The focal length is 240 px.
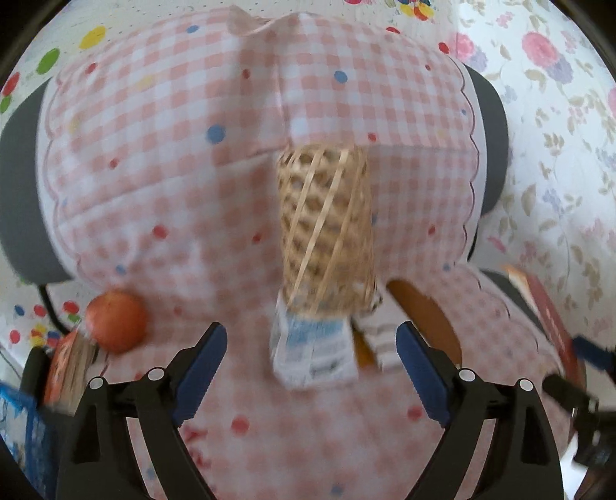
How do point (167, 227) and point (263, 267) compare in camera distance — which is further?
point (263, 267)

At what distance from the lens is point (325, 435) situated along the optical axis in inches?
5.91

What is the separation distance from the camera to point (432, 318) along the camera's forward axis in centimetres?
25.0

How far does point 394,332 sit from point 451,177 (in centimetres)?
21.5

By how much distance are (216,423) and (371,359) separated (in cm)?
15.0

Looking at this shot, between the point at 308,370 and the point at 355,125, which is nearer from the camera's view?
the point at 308,370

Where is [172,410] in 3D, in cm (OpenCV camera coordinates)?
(-4.3, 4.7, 5.4)

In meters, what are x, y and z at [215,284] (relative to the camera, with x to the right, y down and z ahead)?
(-0.097, 0.023, 0.230)

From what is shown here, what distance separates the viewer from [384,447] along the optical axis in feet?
0.444

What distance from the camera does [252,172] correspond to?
0.189m

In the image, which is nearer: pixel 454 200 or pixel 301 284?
pixel 301 284

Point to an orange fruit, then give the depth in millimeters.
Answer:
(116, 326), 187 millimeters

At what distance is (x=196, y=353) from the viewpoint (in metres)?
0.081

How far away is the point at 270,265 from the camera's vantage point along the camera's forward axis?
256 millimetres

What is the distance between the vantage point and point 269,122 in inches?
6.92

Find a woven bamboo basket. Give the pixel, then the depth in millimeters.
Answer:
(325, 226), 162 millimeters

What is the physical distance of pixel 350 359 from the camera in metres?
0.173

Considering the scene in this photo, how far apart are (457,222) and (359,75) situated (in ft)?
0.818

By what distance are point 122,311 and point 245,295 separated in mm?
149
